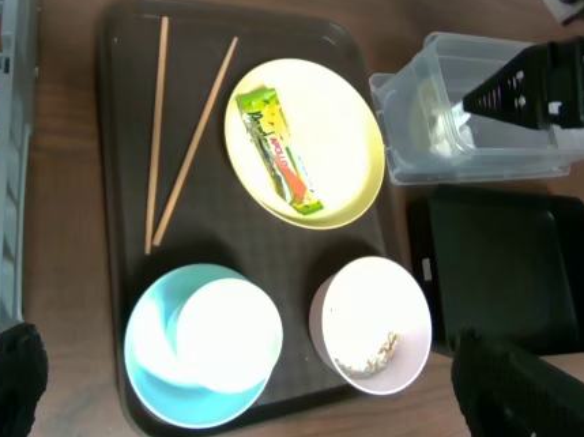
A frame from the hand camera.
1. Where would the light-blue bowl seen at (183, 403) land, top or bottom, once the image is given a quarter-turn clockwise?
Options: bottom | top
top
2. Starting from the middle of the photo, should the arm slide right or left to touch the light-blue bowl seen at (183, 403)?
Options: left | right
left
